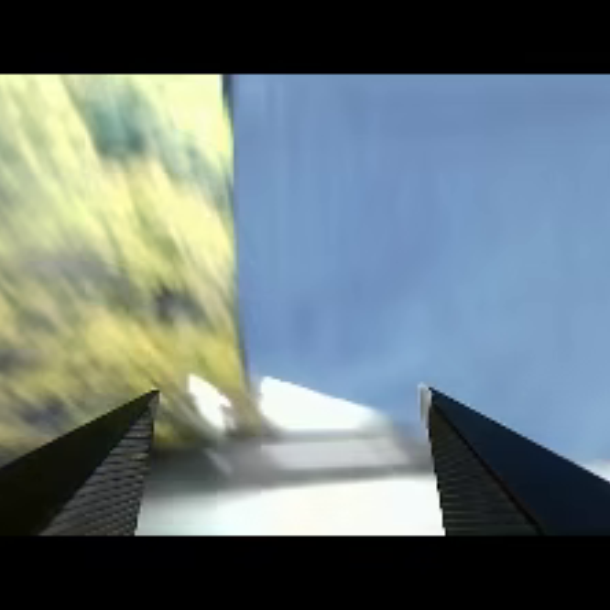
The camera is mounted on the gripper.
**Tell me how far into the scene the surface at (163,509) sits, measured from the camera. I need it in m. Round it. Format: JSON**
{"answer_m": 0.34}

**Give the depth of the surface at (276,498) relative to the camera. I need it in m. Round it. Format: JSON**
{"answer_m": 0.35}

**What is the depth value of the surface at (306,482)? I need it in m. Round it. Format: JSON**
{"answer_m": 0.35}

